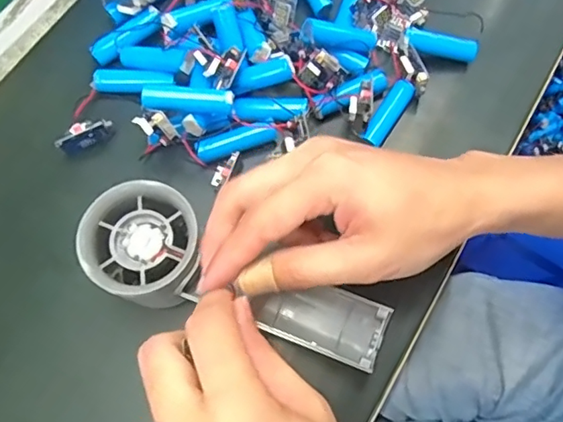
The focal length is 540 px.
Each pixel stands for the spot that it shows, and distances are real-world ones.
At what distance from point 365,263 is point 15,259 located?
0.213 meters

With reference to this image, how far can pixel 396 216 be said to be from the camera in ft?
0.788

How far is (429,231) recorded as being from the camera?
0.808ft

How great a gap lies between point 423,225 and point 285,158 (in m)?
0.072

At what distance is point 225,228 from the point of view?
25.7cm

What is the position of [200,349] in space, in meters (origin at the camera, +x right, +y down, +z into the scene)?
(-0.030, 0.052, 0.208)

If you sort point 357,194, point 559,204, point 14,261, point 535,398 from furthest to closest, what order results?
point 535,398, point 14,261, point 559,204, point 357,194

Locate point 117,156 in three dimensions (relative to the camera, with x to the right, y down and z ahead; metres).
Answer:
(-0.099, -0.033, 0.336)

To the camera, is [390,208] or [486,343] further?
[486,343]

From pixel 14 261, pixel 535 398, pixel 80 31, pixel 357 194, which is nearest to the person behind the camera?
pixel 357 194

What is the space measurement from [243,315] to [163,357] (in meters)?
0.042

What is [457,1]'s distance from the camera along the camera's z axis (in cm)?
41.0

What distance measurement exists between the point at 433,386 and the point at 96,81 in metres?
0.344

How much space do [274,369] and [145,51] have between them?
0.219 meters

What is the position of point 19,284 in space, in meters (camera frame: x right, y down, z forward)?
(-0.151, 0.043, 0.327)

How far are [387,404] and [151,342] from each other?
0.297 metres

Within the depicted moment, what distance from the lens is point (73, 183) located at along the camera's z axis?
338mm

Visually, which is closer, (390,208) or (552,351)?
(390,208)

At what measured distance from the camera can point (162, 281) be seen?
269 millimetres

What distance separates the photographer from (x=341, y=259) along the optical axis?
0.247 metres

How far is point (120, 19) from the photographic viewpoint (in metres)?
0.360

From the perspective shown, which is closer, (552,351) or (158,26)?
(158,26)

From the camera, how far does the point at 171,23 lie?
34.0 centimetres
